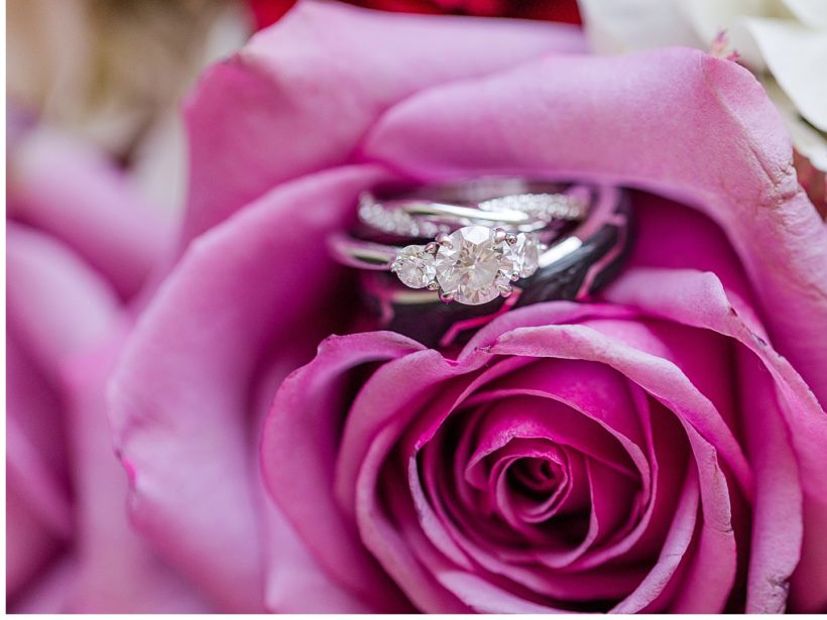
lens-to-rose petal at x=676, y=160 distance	10.2 centimeters
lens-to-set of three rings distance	9.9 centimeters
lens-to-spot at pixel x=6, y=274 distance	14.3 centimeters
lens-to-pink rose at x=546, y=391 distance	9.8 centimeters
